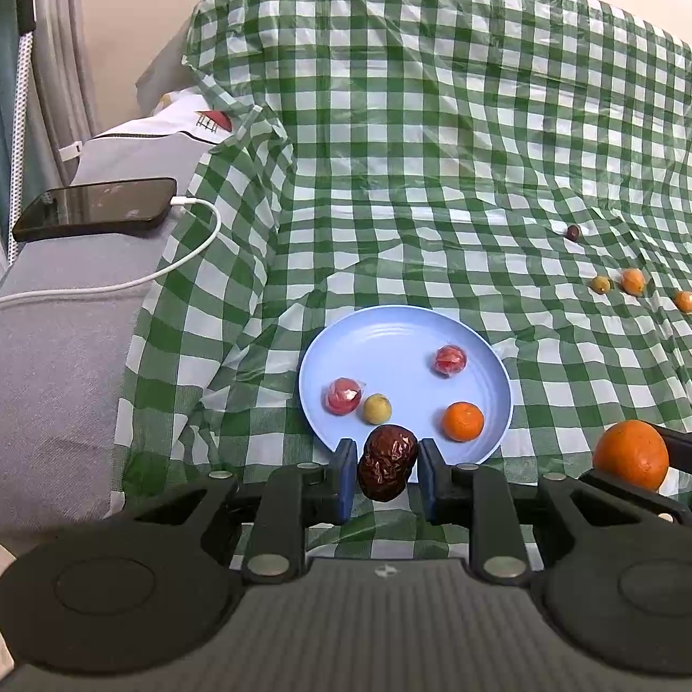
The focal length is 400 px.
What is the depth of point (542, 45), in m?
0.529
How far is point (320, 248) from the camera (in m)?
0.516
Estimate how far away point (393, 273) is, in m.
0.501
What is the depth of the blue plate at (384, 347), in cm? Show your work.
True size ~ 19.9 cm
Opposite edges: (300, 372), (510, 393)
Size in pixels = sqrt((510 - 300)**2 + (393 - 372)**2) = 211 px
Distance from the camera = focal length * true size / size in pixels = 400 * 19.9 / 211 = 37.7 cm
